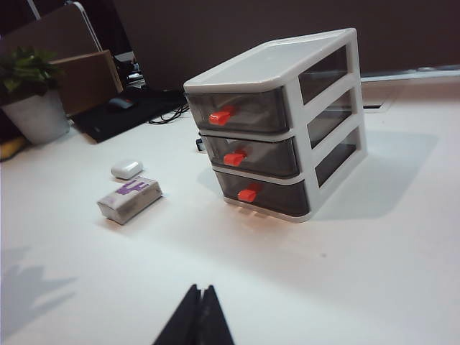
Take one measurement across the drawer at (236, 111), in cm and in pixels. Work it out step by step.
Actual span ≈ 3.9 cm
Edge pixels: (236, 93), (238, 131)
Apparent span = √((238 - 236)² + (131 - 93)²) = 38 px
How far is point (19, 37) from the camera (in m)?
1.339
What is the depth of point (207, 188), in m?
0.463
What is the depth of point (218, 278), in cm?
30.9
